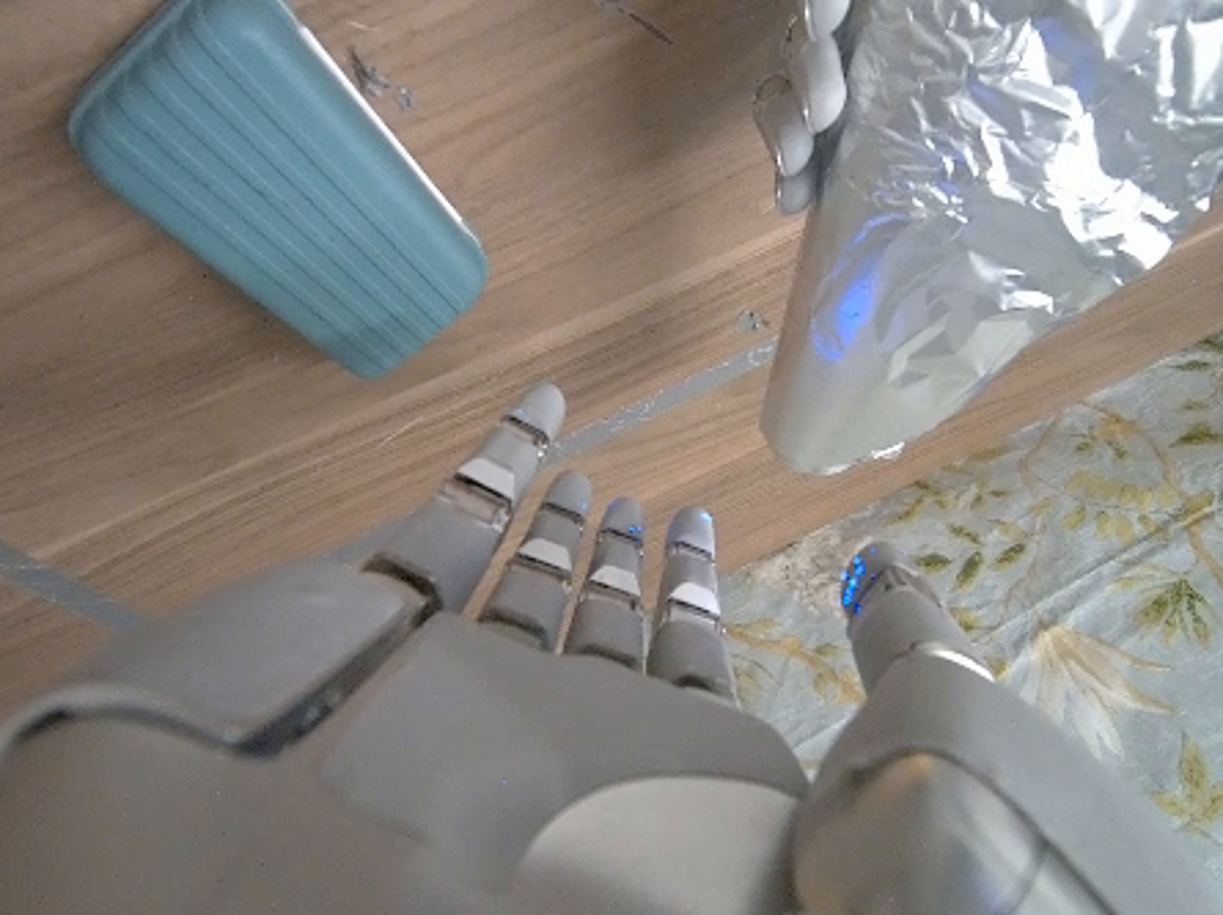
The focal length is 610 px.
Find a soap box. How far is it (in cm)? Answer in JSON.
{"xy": [284, 179], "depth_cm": 20.2}
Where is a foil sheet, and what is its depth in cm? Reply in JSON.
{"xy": [1001, 190], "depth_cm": 18.2}
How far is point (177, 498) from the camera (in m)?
0.323
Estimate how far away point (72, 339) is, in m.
0.253
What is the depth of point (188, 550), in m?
0.349
